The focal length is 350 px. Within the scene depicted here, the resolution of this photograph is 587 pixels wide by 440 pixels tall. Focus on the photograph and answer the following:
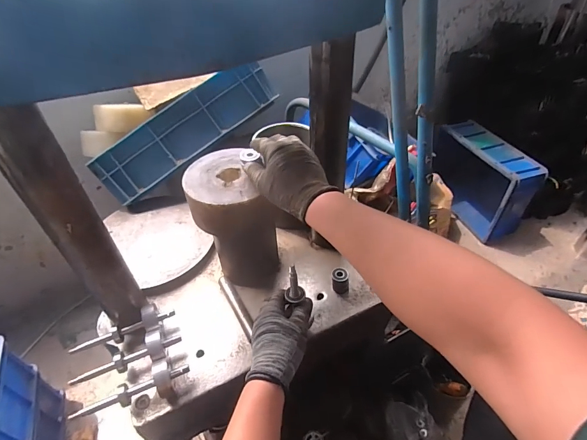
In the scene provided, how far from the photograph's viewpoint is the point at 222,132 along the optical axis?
0.787 metres

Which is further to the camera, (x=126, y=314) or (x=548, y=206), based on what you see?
(x=548, y=206)

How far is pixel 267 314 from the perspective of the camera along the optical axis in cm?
50.6

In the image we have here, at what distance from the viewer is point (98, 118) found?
834 millimetres

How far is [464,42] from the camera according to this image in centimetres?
143.1

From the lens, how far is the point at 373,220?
0.388m

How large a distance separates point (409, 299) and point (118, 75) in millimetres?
345

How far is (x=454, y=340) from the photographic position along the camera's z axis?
0.315 m

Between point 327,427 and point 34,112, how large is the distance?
859mm

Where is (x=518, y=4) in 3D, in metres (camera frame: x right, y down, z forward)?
(0.917, -0.880, 1.444)

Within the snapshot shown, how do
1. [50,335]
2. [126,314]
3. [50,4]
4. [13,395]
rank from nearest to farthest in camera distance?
[50,4]
[126,314]
[13,395]
[50,335]

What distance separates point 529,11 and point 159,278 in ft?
5.822

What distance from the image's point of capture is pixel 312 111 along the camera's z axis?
1.778 ft

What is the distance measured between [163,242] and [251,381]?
385 mm

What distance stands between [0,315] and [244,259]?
993 millimetres

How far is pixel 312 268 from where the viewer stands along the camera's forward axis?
2.286 ft

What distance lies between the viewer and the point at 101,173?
2.464 feet

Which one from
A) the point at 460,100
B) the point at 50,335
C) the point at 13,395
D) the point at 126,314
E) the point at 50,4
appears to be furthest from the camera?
the point at 460,100

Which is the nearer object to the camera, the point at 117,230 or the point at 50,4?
the point at 50,4

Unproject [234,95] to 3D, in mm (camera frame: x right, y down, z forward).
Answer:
(-129, -272, 772)

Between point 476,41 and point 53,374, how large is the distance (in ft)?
6.272

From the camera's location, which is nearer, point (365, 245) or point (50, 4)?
point (50, 4)

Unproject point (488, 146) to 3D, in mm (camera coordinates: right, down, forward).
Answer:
(694, -262, 1261)
